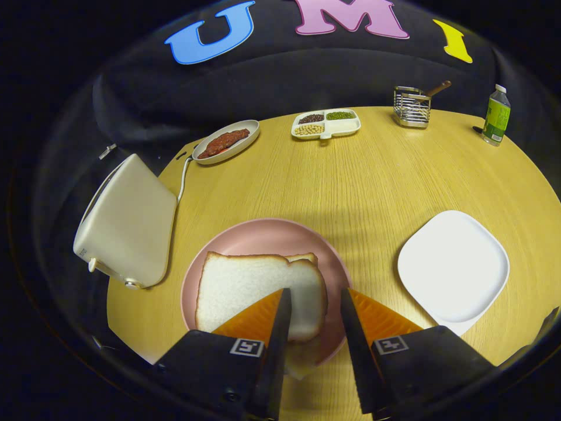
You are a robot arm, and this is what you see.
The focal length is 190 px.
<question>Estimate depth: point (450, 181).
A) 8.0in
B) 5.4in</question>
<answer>A)</answer>
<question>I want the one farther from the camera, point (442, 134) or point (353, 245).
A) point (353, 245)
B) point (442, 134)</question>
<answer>B)</answer>
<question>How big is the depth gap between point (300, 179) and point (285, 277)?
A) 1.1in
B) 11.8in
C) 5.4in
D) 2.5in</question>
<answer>C)</answer>
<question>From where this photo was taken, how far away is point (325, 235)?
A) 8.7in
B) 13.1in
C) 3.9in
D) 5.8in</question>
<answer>A)</answer>
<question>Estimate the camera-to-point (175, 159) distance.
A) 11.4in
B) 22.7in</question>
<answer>B)</answer>
